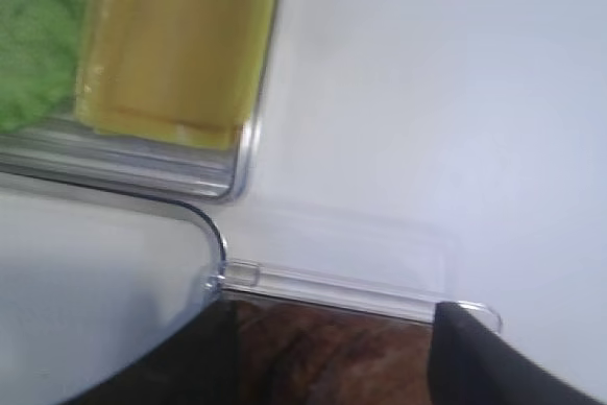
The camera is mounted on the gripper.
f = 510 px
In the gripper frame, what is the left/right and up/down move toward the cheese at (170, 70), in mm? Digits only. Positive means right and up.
[-73, 52]
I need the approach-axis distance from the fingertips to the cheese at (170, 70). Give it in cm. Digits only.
13.6
